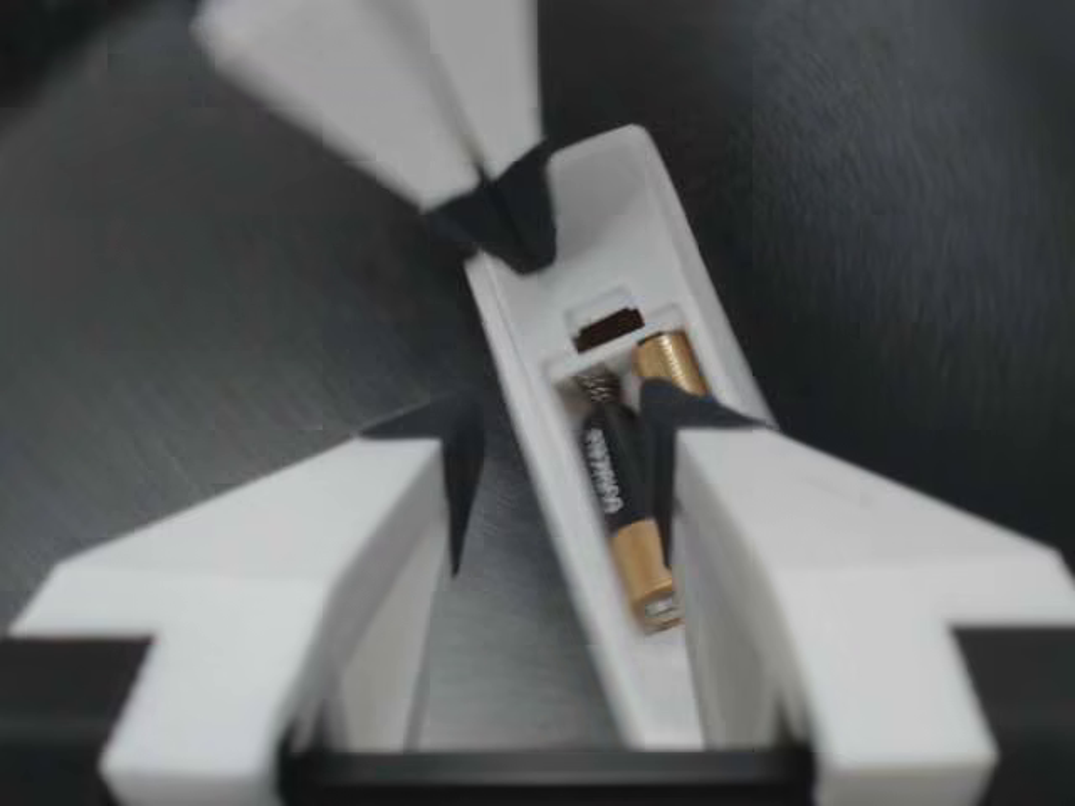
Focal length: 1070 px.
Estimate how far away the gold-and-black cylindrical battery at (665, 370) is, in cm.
22.2
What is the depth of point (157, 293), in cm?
30.2
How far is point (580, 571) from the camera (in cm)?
22.5
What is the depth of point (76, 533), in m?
0.29
